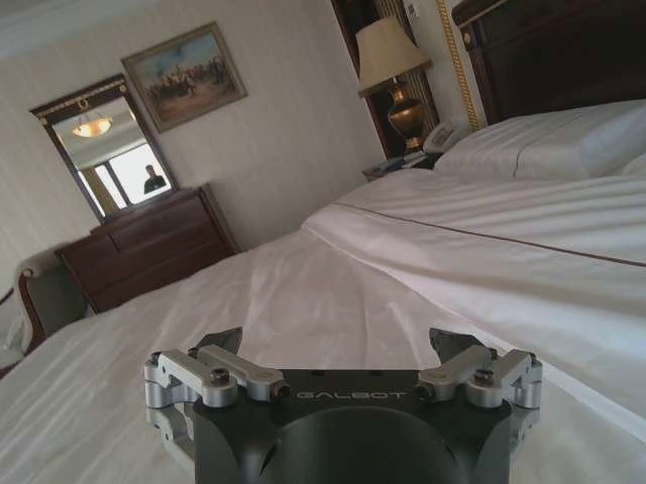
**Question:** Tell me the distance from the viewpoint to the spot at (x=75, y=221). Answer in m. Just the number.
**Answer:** 3.239

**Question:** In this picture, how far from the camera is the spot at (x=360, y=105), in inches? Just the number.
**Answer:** 136.3

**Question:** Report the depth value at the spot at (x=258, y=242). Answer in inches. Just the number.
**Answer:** 140.2

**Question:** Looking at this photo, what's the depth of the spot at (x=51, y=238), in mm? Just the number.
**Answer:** 3234

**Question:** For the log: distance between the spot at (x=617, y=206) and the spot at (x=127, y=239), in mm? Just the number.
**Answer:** 2981

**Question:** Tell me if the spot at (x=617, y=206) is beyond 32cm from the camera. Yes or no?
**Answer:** yes

